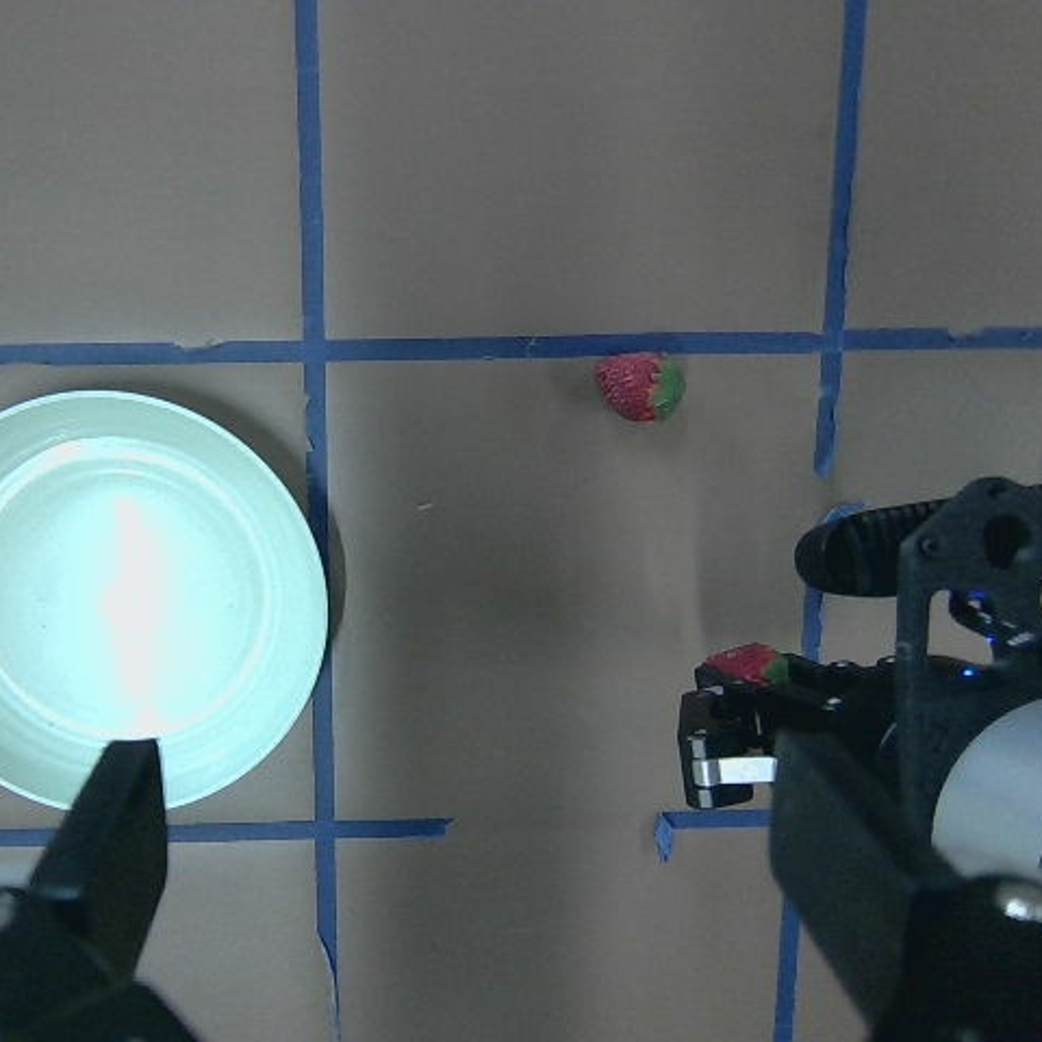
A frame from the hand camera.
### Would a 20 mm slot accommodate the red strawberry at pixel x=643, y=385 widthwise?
No.

